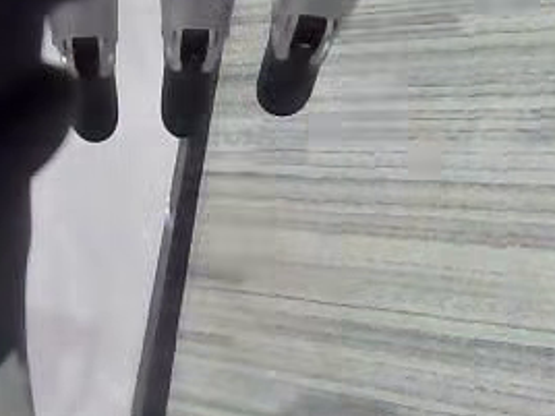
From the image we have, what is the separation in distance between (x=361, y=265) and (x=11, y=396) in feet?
2.089

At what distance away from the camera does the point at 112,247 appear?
612 millimetres

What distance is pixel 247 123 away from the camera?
79.9cm

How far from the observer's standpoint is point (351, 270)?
2.303 ft

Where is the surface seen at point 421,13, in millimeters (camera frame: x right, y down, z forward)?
(149, -211, 771)

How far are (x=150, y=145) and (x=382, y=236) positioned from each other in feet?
0.869

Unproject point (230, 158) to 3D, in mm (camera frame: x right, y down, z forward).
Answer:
(-59, -62, 791)

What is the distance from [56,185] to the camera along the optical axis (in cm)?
52.7

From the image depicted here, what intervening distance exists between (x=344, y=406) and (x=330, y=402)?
15mm

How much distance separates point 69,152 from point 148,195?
146 millimetres

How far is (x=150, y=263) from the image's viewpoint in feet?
2.239

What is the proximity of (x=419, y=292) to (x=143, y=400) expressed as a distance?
0.307 metres

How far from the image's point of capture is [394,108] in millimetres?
746

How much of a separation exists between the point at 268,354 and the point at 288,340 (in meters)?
0.028

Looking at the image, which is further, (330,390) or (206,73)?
(330,390)

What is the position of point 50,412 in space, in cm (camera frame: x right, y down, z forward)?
(-19.8, 18.1, 51.5)

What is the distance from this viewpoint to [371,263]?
2.292 feet

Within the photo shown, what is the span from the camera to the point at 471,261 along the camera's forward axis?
2.205 feet

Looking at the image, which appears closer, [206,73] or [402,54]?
[206,73]

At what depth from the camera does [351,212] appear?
723 millimetres
